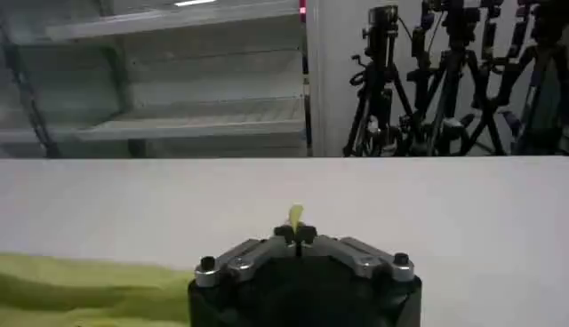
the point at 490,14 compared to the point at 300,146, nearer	The point at 490,14.
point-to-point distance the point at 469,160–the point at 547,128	29 inches.
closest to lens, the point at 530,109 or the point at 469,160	The point at 469,160.
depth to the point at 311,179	18 inches.
